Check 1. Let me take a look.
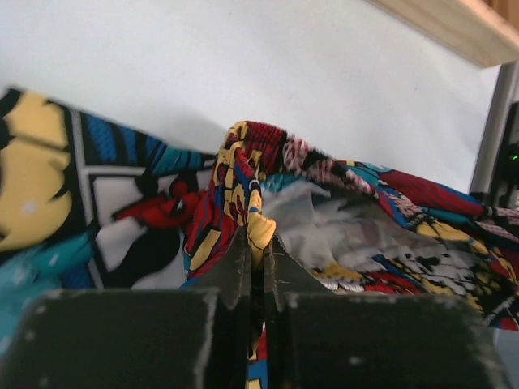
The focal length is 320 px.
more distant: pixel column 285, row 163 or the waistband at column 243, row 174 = Pixel column 285, row 163
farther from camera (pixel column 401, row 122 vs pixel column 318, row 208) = Pixel column 401, row 122
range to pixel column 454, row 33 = 349 mm
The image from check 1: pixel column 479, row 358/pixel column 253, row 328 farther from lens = Pixel column 253, row 328
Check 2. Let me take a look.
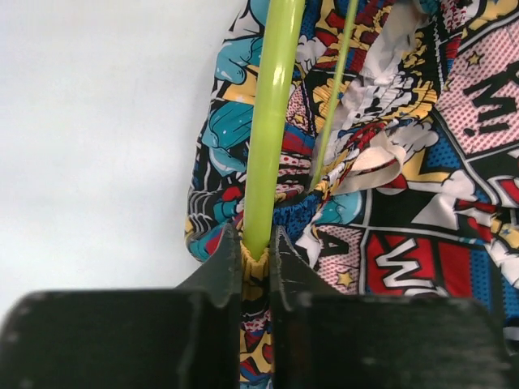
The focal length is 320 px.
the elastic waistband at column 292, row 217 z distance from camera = 156 mm
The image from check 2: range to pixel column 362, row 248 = 278 mm
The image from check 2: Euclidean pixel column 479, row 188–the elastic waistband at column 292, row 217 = 165 mm
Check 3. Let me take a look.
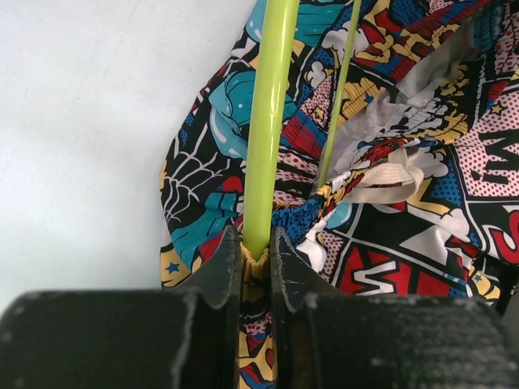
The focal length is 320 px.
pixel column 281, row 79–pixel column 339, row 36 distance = 183 mm
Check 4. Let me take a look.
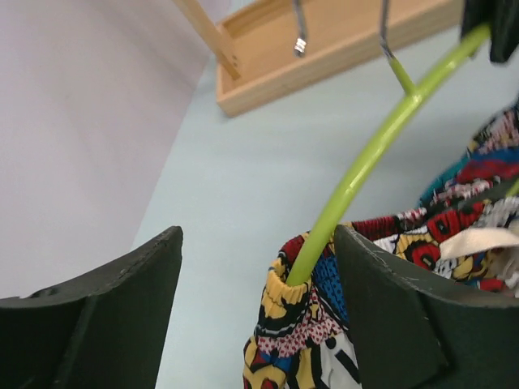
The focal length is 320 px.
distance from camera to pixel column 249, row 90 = 574 mm
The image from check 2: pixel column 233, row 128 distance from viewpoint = 275 mm
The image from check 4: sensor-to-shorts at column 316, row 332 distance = 174 mm
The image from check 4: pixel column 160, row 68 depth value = 639 mm
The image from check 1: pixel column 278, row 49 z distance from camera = 246 mm
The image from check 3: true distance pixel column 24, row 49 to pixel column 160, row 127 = 144 mm
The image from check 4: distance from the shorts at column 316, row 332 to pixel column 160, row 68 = 621 mm
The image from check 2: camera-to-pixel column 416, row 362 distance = 30 mm
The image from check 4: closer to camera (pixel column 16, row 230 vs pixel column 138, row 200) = Pixel column 16, row 230
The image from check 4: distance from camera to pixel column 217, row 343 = 462 mm
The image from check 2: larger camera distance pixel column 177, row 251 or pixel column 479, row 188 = Pixel column 177, row 251
